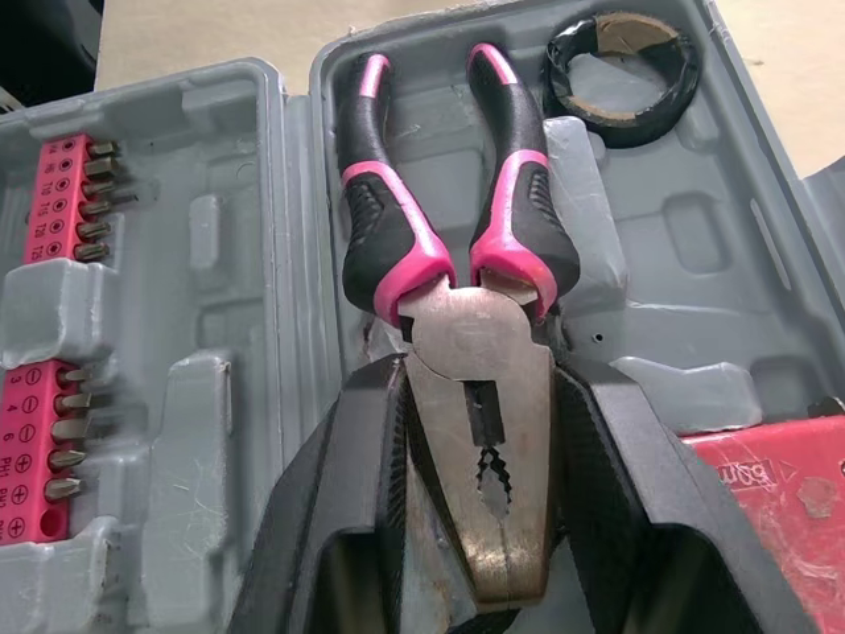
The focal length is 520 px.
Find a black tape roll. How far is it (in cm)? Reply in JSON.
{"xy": [621, 32], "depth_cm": 15.9}
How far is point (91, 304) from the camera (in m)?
0.146
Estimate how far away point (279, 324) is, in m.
0.133
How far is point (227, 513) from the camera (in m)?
0.122
